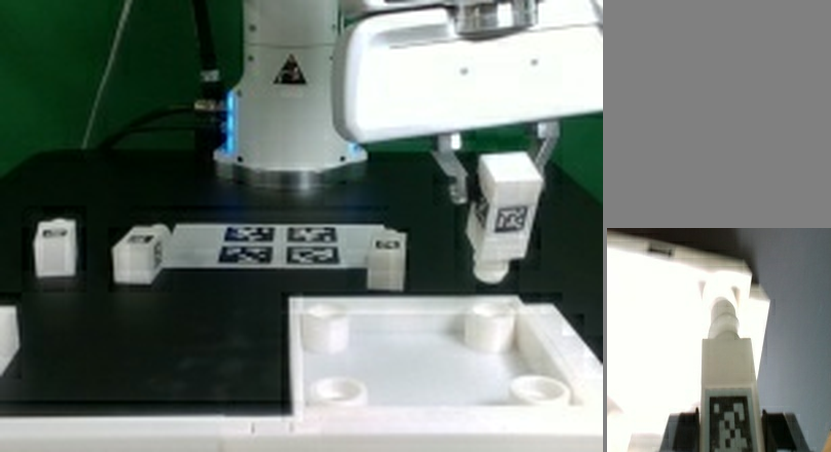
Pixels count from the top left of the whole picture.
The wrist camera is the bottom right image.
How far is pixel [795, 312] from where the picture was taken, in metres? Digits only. 0.194
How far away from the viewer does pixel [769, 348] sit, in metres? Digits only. 0.204
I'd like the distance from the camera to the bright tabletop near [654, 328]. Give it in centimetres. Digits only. 17.7
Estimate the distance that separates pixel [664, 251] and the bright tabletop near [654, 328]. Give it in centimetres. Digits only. 5.3
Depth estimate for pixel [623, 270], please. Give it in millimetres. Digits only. 155
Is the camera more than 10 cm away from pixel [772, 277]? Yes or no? Yes.
